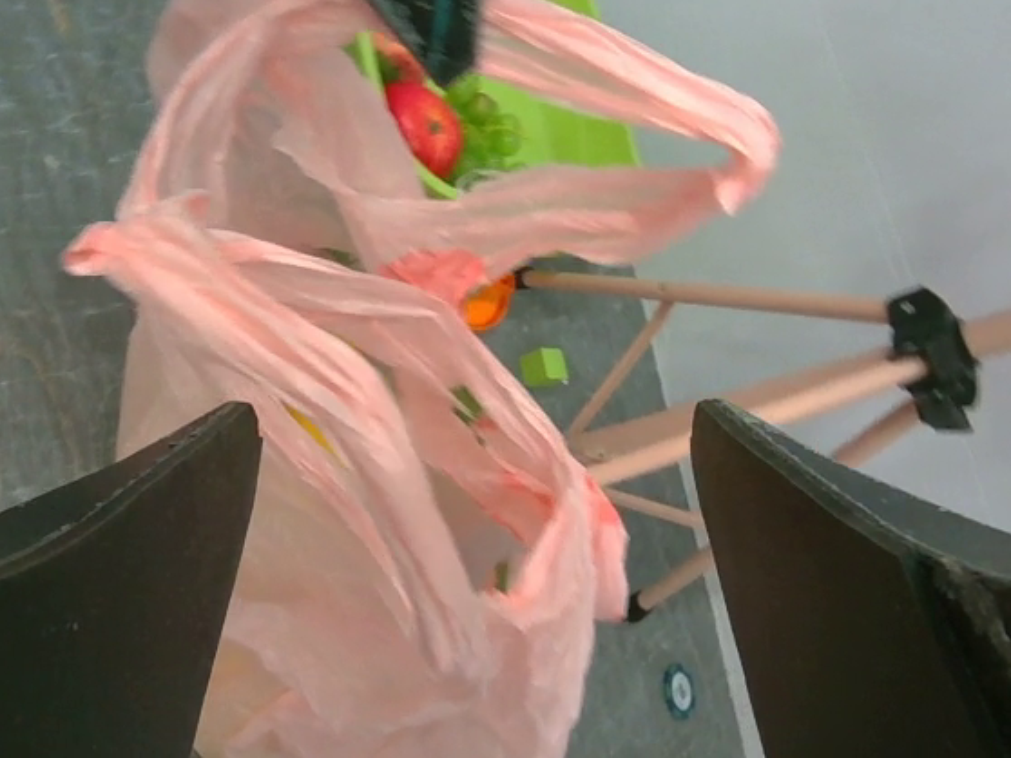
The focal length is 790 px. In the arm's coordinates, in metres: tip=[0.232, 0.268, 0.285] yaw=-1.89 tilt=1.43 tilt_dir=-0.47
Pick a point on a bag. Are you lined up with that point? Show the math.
Bag: at (336, 379)
Going straight down, the gripper lands at: (1, 583)
Offset right in the image ~ -0.003 m
Offset up in the image ~ 0.020 m
Image right, in the arm's axes = (cos(yaw), sin(yaw)) = (cos(-1.89), sin(-1.89)) = (-0.314, -0.949)
Image up, in the arm's axes = (-sin(yaw), cos(yaw)) = (0.949, -0.314)
Move = offset right * image right + offset up * image up = -0.003 * (-0.314, -0.949) + 0.020 * (0.949, -0.314) = (0.020, -0.003) m
Target = tip + move = (0.232, 0.268) + (0.020, -0.003) = (0.252, 0.265) m
Length of the move = sqrt(0.020**2 + (-0.003)**2) = 0.02022 m
Lined up (within 0.02 m)? 0.02022 >= 0.02, so no
